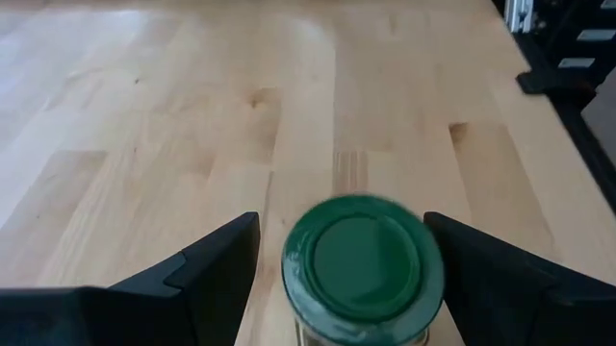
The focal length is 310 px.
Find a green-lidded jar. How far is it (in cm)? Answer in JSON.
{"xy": [364, 279], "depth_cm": 8.1}
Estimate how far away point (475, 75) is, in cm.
29.2
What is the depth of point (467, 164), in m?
0.231
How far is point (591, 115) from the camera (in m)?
0.255
